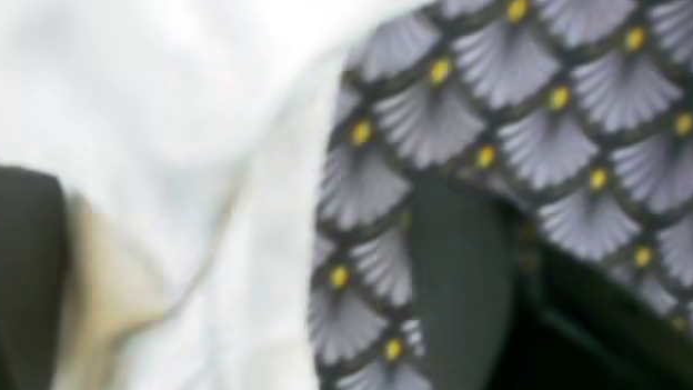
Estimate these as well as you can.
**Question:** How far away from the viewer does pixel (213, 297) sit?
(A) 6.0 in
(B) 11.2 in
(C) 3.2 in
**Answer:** (A) 6.0 in

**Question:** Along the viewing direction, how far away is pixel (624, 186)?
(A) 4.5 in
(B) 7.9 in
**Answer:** (B) 7.9 in

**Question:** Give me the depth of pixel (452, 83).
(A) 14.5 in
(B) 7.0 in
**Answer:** (B) 7.0 in

